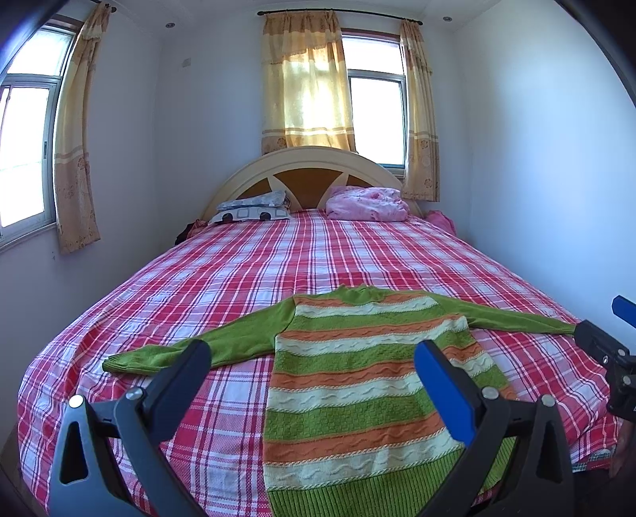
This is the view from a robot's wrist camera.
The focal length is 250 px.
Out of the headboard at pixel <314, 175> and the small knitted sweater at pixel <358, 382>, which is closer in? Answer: small knitted sweater
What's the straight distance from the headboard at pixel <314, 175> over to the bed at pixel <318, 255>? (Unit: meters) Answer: 1.141
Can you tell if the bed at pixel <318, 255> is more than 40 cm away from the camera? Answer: Yes
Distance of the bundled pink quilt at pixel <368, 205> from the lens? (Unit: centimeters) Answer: 151.0
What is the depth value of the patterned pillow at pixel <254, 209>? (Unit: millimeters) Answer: 1626
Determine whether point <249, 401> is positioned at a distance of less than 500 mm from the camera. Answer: Yes
